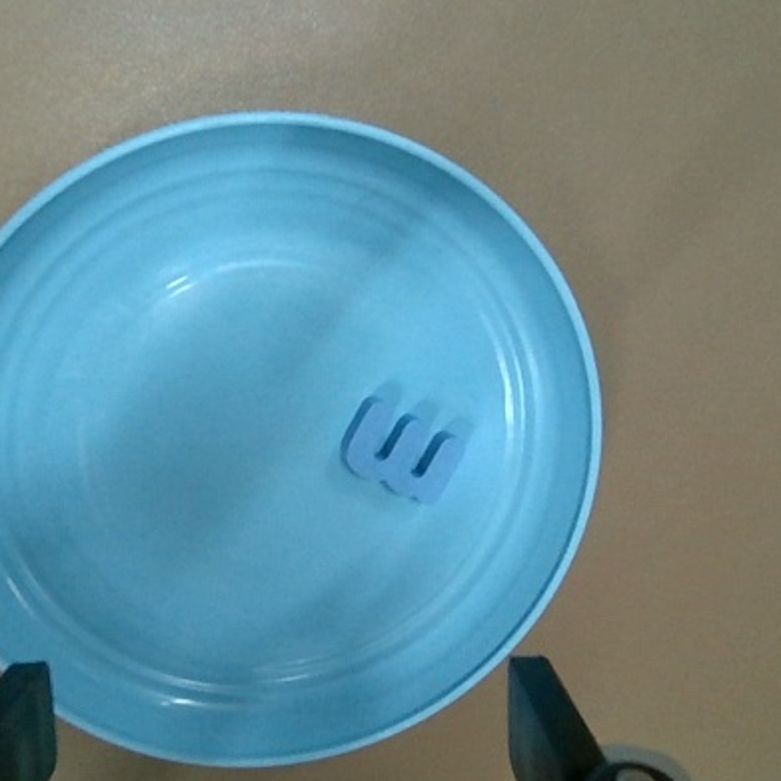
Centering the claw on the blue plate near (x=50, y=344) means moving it 7.0 centimetres left and 6.5 centimetres up.
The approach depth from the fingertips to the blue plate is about 6.6 centimetres.
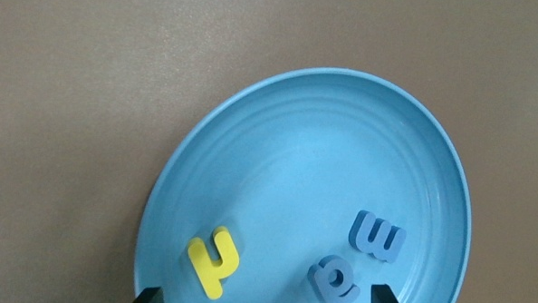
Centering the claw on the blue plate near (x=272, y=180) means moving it 0.0 centimetres right and 4.6 centimetres up.
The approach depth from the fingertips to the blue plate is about 3.9 centimetres.
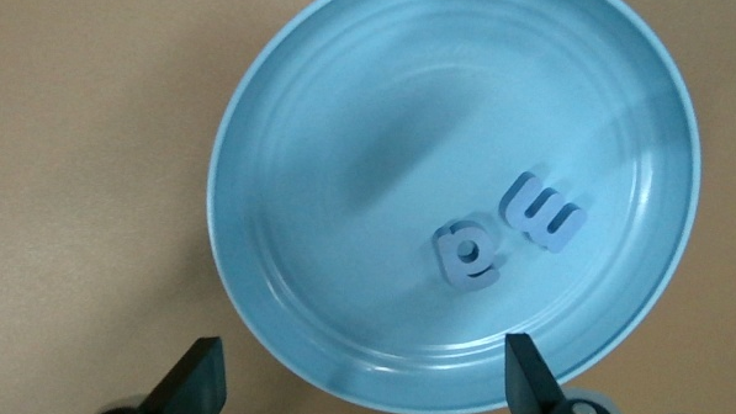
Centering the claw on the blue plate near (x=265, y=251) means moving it 4.4 centimetres left and 2.0 centimetres up.
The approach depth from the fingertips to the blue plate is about 4.1 centimetres.
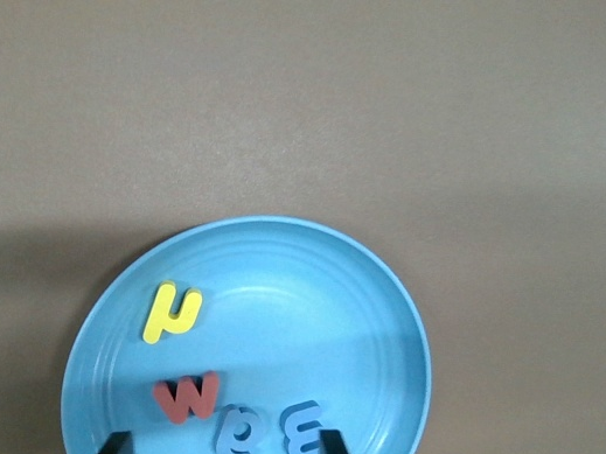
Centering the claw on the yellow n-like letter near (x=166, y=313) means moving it 3.5 centimetres left and 3.5 centimetres up.
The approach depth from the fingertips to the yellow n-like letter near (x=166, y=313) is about 7.5 centimetres.
